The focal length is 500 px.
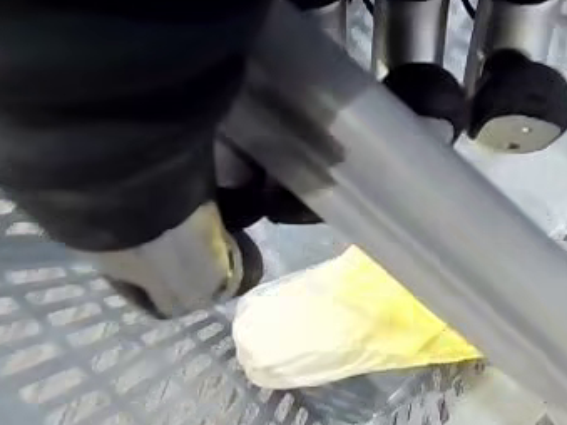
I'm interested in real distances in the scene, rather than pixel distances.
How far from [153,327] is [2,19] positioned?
0.883 feet

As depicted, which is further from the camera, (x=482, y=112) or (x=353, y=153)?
(x=482, y=112)

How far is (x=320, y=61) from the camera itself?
0.244 feet

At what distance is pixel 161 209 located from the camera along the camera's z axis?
0.242 feet

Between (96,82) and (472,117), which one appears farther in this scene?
(472,117)

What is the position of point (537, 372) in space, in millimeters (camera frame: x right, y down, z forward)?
(42, 26, 83)

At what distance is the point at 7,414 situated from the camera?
204 mm

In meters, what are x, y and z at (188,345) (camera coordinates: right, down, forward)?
(-0.055, 0.078, 0.308)

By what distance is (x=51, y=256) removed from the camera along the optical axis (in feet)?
0.933

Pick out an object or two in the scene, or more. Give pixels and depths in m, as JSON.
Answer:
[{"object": "basket", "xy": [0, 263], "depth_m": 0.260}]

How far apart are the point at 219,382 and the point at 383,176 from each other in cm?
25.2

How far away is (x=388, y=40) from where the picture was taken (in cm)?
12.1

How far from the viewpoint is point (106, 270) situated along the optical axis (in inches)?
3.32

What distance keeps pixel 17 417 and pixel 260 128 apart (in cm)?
18.3

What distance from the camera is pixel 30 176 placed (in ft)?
0.204

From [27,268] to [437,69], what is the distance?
0.764 feet

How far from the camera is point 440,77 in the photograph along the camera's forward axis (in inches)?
4.57
